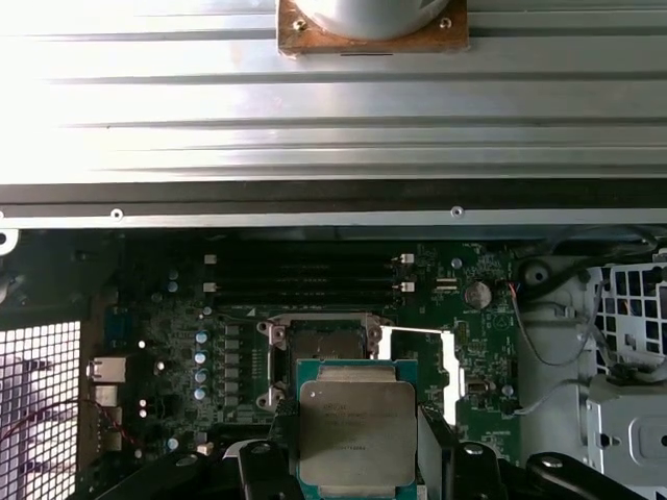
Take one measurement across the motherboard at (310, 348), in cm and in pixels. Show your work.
Physical size ≈ 30.3 cm
Edges: (105, 347), (515, 349)
Apparent size = sqrt((515 - 105)^2 + (349 - 347)^2) = 410 px
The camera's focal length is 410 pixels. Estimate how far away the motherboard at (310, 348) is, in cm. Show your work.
Depth = focal length * physical size / apparent size = 410 * 30.3 / 410 = 30.3 cm
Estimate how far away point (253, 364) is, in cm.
30.7
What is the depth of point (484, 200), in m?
0.164
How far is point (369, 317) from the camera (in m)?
0.306
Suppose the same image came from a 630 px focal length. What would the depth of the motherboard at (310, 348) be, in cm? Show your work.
Depth = focal length * physical size / apparent size = 630 * 30.3 / 410 = 46.6 cm
